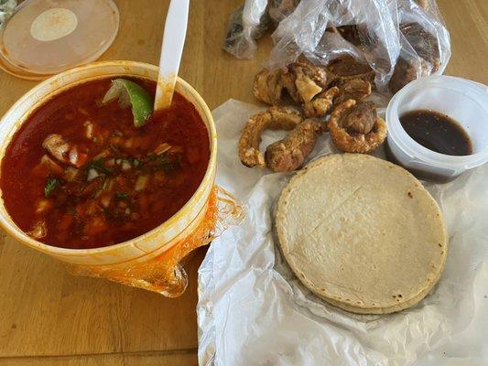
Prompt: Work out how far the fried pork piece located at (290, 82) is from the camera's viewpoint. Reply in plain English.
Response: Looks like 0.710 m.

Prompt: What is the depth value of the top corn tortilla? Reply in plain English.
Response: Around 0.643 m.

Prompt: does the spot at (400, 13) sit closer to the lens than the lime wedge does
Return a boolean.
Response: False

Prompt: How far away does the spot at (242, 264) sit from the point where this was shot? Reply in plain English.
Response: Maybe 0.637 m.

